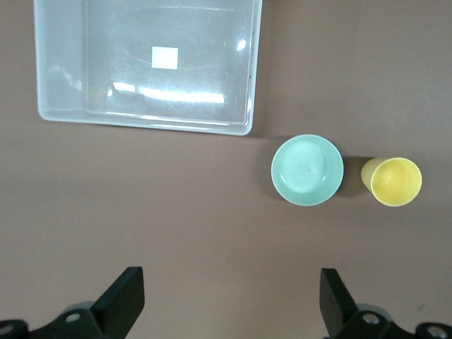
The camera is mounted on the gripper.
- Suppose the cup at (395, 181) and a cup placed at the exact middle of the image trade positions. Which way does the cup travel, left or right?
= right
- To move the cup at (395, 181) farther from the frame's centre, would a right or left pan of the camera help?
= left
